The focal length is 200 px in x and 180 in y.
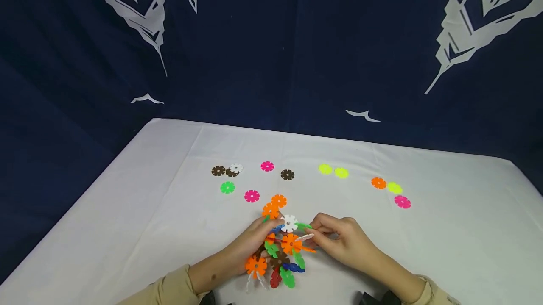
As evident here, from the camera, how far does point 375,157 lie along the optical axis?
52.5cm

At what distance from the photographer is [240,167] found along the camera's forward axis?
0.49 meters

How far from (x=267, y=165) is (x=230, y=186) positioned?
0.11 m

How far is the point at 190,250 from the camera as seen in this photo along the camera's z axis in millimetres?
358

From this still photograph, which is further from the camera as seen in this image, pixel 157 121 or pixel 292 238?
pixel 157 121

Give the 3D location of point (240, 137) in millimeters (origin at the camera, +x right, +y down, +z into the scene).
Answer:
(-72, -49, 566)

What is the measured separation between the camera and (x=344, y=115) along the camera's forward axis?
0.49 m

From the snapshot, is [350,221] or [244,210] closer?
[350,221]

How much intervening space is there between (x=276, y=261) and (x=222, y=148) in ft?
1.07

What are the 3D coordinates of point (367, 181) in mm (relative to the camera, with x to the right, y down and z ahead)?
(237, 74, 474)

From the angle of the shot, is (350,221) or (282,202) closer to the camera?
(350,221)

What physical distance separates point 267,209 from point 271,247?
2.56 inches

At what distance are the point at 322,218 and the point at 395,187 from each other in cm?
26.1

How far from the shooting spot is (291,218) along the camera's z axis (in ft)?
1.11

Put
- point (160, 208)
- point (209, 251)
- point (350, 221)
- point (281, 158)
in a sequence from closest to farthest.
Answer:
point (350, 221), point (209, 251), point (160, 208), point (281, 158)

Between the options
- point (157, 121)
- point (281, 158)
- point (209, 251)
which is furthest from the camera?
point (157, 121)

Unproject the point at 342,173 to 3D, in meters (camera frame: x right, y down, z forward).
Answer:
(0.185, 0.055, 0.491)

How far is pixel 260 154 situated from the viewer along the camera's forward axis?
1.716 ft

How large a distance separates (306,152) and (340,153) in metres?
0.09

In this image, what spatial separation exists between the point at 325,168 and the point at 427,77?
0.29 meters

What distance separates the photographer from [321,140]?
22.23 inches

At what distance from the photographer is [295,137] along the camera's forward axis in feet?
1.88

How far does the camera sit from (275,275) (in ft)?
0.97
